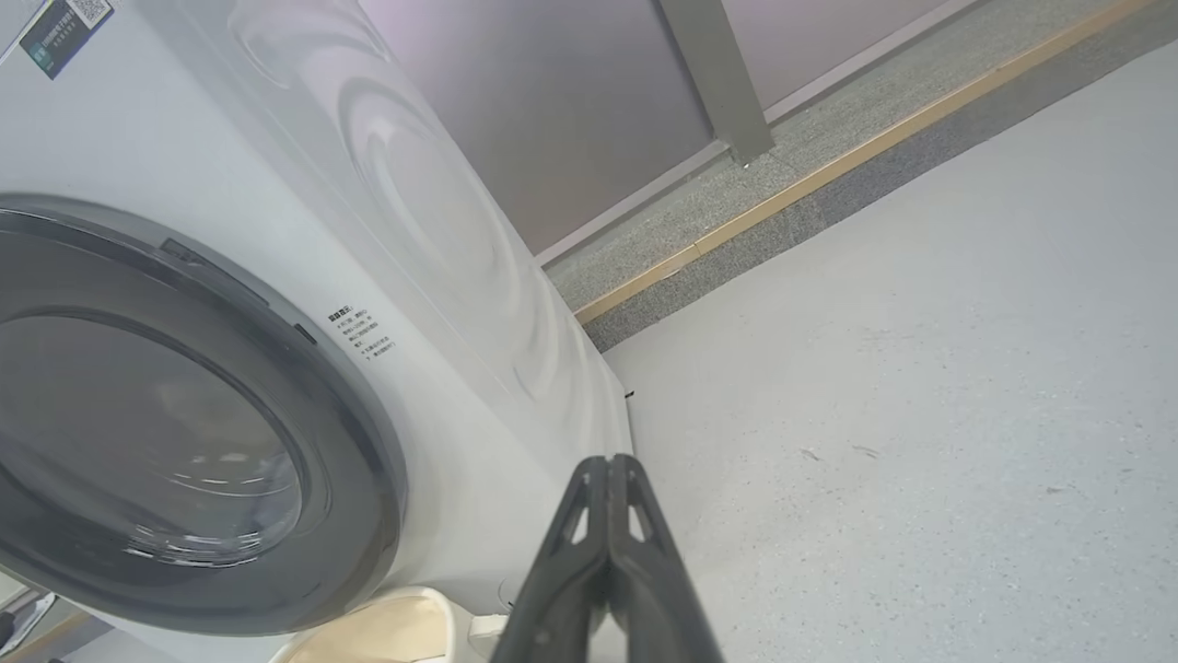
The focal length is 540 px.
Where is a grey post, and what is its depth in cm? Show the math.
Position in the image: (716, 78)
Endpoints: (693, 85), (744, 63)
Span in the image = √((744 - 693)² + (85 - 63)²) = 56 px
Physical span ≈ 11.1 cm
Distance = focal length · physical span / span in the image = 540 · 11.1 / 56 = 107.0 cm
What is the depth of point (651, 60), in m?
1.15
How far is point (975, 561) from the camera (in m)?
0.49
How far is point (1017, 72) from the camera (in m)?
0.93
